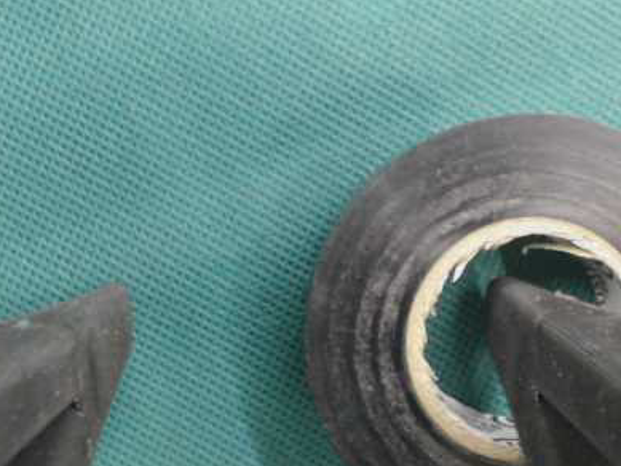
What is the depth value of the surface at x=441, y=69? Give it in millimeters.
About 168 millimeters.
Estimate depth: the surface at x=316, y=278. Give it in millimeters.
154 millimeters or so.
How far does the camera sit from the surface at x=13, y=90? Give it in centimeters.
16.8 centimeters, roughly.
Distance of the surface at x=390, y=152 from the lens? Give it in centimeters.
16.9 centimeters.
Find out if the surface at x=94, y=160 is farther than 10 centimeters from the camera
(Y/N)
Y.
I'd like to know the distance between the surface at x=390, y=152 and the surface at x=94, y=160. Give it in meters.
Close to 0.049 meters.
